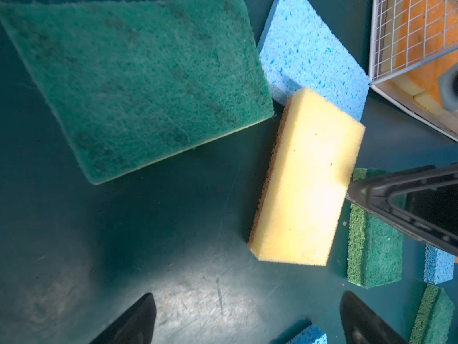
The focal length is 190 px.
> Is the gripper more to the left than the dark green sponge seen at column 433, row 318 is? True or false?
True.
> Going by the picture from the wrist, should the gripper shift up or shift down to point at the blue sponge seen at column 303, row 56?
Up.
> How far off is the dark green sponge seen at column 433, row 318 from whoever took this picture? No need to be exact.
About 28 cm.
> Quick one: in the hand's frame, is the dark green sponge seen at column 433, row 318 up or down from the tool line, and how far? No need to be exact.
20 cm down.
> What's the sideways correction so the jaws line up with the blue sponge seen at column 303, row 56? No need to be exact.
4 cm right.
> In the approach direction, what's the distance between the fingertips and the blue sponge seen at column 303, row 56? No need to be exact.
About 11 cm.
